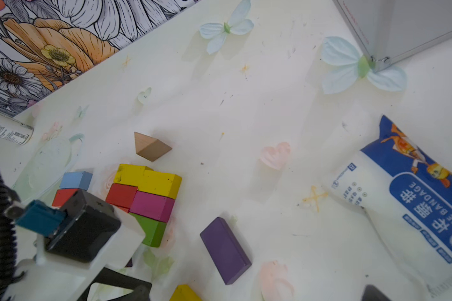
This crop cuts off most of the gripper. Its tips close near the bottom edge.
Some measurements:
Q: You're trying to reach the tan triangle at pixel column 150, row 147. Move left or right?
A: left
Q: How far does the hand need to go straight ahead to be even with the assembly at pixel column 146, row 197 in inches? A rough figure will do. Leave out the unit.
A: 7
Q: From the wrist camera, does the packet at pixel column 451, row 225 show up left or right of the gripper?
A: right
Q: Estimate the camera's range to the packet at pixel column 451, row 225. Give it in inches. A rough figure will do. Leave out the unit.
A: 6
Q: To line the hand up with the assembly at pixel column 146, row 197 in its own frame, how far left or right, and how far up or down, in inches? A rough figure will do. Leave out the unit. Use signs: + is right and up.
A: [-6, -3]
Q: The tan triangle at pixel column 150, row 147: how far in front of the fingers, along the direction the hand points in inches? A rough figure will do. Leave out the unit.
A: 9
